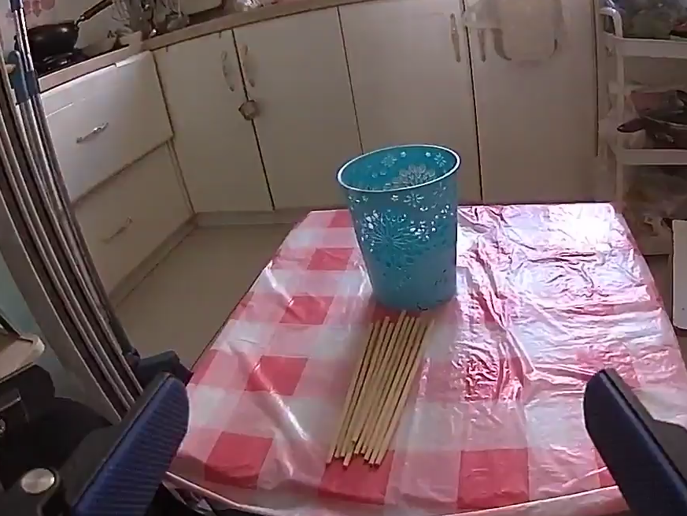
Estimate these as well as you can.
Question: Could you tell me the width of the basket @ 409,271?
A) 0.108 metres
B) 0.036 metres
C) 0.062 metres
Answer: A

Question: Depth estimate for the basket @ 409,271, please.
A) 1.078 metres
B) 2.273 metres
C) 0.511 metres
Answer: C

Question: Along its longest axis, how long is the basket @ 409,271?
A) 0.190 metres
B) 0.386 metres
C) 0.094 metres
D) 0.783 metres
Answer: A

